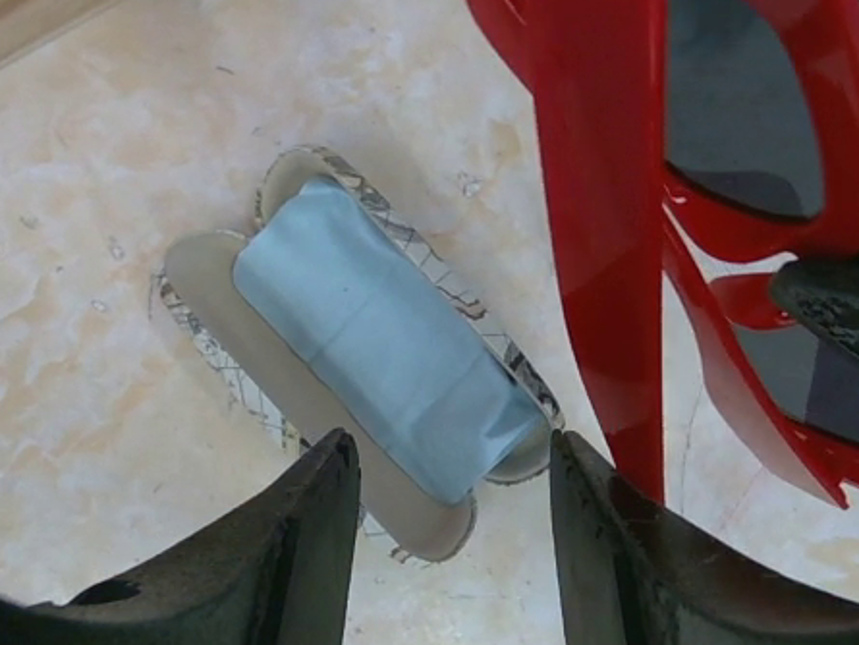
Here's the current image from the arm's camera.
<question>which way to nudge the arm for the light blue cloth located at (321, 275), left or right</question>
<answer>That's left.</answer>
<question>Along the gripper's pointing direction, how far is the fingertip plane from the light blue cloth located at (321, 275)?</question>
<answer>142 millimeters or so.</answer>
